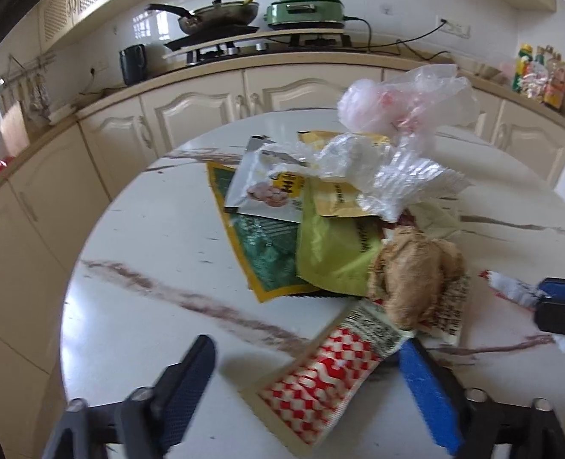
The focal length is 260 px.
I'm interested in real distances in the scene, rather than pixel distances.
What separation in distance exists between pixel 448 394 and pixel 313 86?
843 millimetres

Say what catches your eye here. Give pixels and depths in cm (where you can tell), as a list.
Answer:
- crumpled clear plastic bag [404, 103]
- red-and-white chequered flat packet [327, 384]: 11.2 cm

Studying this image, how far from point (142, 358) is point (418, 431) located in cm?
15.6

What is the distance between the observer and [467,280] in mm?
150

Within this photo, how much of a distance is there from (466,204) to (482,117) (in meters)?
0.751

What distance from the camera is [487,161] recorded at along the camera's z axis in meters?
0.299

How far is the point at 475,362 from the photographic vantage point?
109 millimetres

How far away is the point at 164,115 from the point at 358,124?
866 millimetres

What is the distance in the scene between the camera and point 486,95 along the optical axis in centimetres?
61.5

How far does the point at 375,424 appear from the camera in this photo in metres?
0.097

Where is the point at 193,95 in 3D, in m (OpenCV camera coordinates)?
(-0.309, -0.464, 0.813)

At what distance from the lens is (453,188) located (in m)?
0.139

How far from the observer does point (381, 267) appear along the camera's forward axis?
0.443 ft

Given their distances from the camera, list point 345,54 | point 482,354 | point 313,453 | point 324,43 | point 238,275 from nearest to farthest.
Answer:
point 313,453 → point 482,354 → point 238,275 → point 345,54 → point 324,43

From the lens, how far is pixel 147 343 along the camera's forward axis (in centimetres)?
14.1

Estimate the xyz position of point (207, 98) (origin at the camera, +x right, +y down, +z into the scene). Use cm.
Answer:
(-25.8, -44.6, 81.5)

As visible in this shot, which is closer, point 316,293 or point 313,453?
point 313,453

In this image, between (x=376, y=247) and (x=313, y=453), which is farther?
(x=376, y=247)
